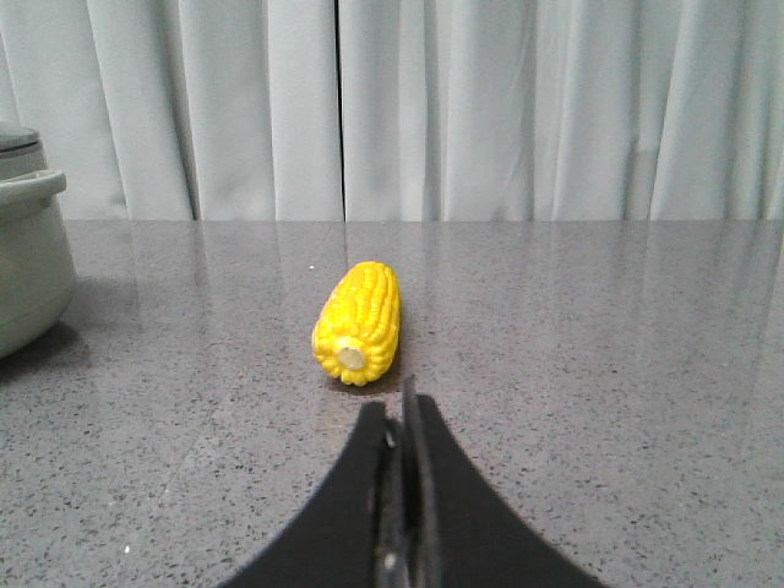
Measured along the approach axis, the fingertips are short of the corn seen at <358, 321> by 22.1 centimetres.
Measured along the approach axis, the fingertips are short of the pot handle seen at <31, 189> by 24.2 centimetres.
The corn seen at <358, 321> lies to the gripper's left.
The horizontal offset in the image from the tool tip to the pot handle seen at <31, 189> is 20.7 centimetres to the left.
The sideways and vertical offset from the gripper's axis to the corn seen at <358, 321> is 2.2 centimetres to the left and 7.5 centimetres down.
